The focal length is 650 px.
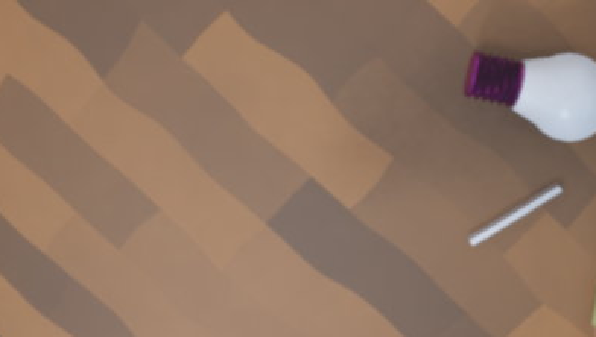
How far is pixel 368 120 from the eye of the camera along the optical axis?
232mm

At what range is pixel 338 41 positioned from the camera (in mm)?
228

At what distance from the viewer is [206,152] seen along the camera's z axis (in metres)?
0.24

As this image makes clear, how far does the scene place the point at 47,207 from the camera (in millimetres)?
254

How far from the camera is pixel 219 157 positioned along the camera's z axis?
24.1 cm

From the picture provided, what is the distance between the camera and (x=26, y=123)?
0.25 m

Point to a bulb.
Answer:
[545, 91]

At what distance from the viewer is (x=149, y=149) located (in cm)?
24.4
